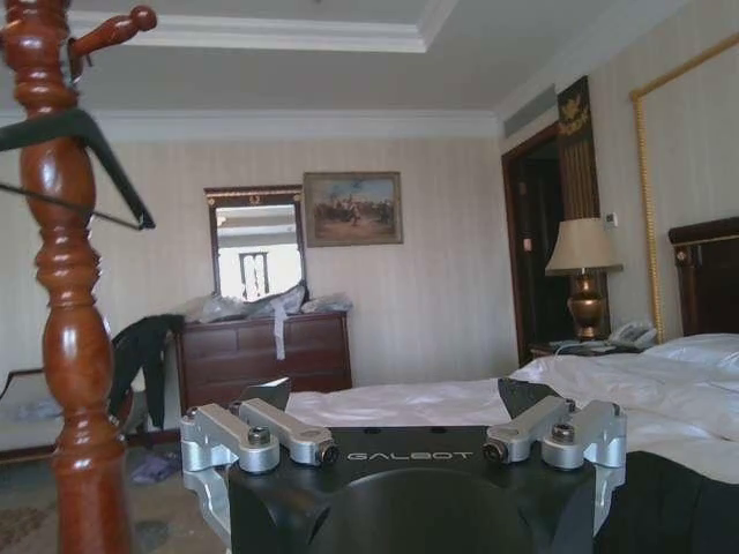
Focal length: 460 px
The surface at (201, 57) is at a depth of 109 inches.
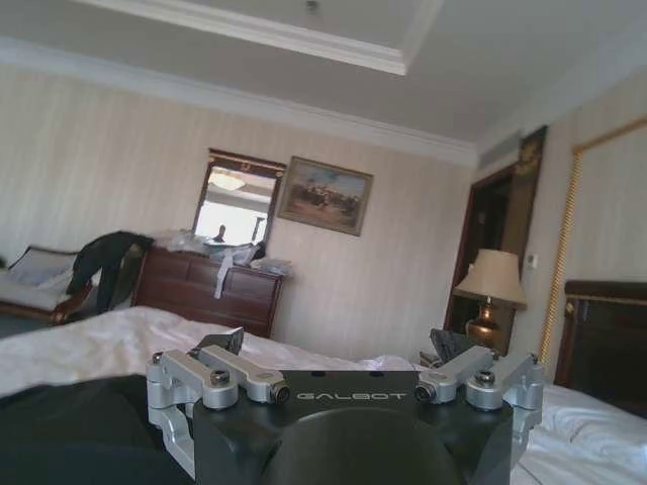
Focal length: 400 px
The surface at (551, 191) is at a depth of 98 inches.
